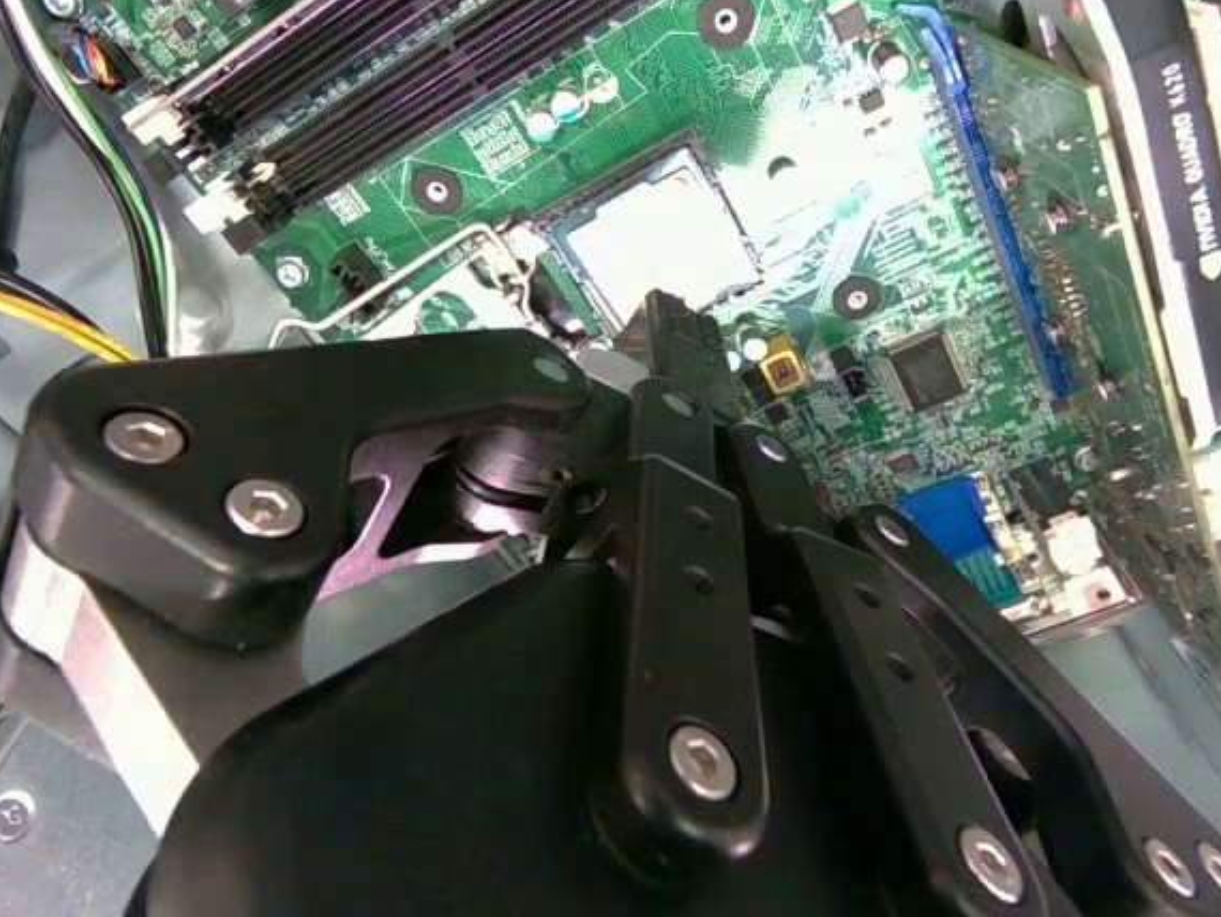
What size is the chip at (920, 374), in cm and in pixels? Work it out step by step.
True span ≈ 1.6 cm
Edge pixels: (898, 384), (955, 360)
Span in the image = √((955 − 898)² + (384 − 360)²) = 62 px
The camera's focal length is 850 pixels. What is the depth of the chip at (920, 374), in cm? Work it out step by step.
Depth = focal length × true span ÷ span in the image = 850 × 1.6 ÷ 62 = 21.9 cm
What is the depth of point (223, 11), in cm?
17.7
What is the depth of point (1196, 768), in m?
0.18
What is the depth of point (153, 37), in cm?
18.1
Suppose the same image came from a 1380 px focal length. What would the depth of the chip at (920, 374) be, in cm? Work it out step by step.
Depth = focal length × true span ÷ span in the image = 1380 × 1.6 ÷ 62 = 35.6 cm
